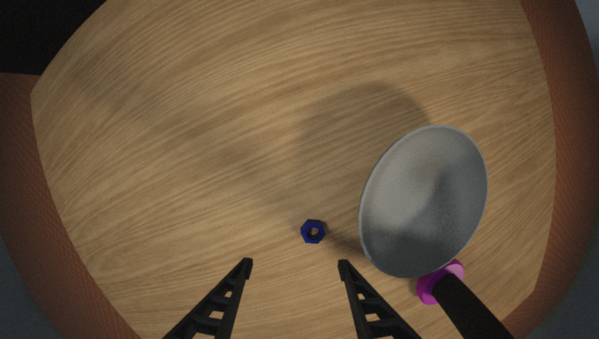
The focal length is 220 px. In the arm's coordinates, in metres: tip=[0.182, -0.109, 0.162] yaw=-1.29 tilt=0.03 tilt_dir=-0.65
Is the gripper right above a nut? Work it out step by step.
Nut: at (315, 236)
Spot straight below the gripper: (293, 205)
Offset right in the picture ≈ 0.026 m
Offset up in the picture ≈ -0.038 m
Picture right, in the arm's axes = (cos(yaw), sin(yaw)) = (cos(-1.29), sin(-1.29)) = (0.277, -0.961)
Picture up, in the arm's axes = (-sin(yaw), cos(yaw)) = (0.961, 0.277)
Move = offset right × picture right + offset up × picture up = 0.026 × (0.277, -0.961) + (-0.038) × (0.961, 0.277) = (-0.029, -0.036) m
Goal = tip + move = (0.182, -0.109) + (-0.029, -0.036) = (0.153, -0.145) m
Length of the move = √((-0.029)² + (-0.036)²) = 0.046 m
Lined up (within 0.02 m)? 0.046 ≥ 0.02, so no
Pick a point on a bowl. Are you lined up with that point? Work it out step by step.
Bowl: at (422, 201)
Spot straight below the gripper: (293, 205)
Offset right in the picture ≈ 0.166 m
Offset up in the picture ≈ 0.003 m
Picture right, in the arm's axes = (cos(yaw), sin(yaw)) = (cos(-1.29), sin(-1.29)) = (0.277, -0.961)
Picture up, in the arm's axes = (-sin(yaw), cos(yaw)) = (0.961, 0.277)
Move = offset right × picture right + offset up × picture up = 0.166 × (0.277, -0.961) + 0.003 × (0.961, 0.277) = (0.049, -0.159) m
Goal = tip + move = (0.182, -0.109) + (0.049, -0.159) = (0.231, -0.268) m
Length of the move = √(0.049² + (-0.159)²) = 0.166 m
Lined up (within 0.02 m)? 0.166 ≥ 0.02, so no
